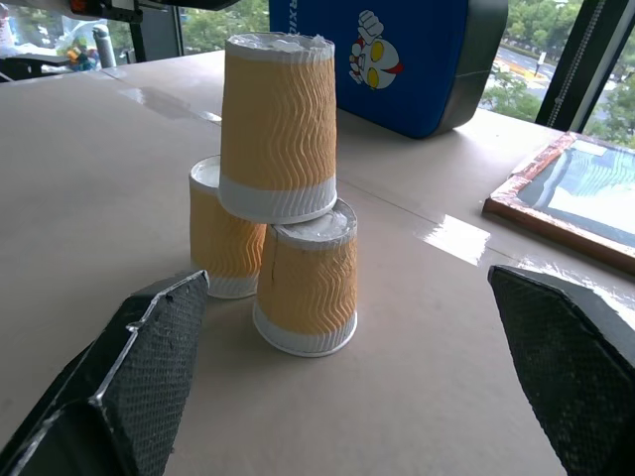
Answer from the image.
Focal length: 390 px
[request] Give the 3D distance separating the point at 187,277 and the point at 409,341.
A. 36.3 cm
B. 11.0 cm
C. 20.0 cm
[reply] C
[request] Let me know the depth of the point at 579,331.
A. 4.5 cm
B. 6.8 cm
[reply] B
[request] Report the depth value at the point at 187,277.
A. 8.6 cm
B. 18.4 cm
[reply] A
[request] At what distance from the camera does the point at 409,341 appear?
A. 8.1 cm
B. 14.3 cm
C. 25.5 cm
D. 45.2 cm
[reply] C
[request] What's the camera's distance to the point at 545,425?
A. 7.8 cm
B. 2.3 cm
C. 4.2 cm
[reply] A
